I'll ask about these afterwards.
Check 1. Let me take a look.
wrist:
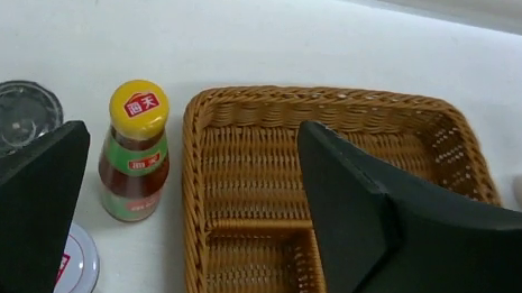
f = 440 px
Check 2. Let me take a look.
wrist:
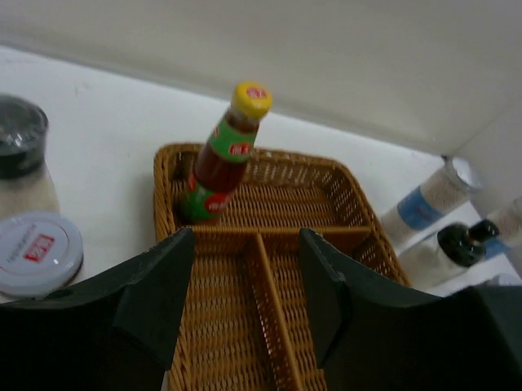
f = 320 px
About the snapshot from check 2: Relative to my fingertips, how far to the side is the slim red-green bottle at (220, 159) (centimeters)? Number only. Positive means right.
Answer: -2.7
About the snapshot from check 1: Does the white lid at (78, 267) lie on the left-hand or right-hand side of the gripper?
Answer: left
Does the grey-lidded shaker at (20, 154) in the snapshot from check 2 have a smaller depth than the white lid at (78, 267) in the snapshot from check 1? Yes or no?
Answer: yes
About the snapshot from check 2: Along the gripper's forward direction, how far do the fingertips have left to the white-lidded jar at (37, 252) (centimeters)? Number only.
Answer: 2.9
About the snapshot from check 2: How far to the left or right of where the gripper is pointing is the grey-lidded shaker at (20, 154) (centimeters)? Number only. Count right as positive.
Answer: -16.6
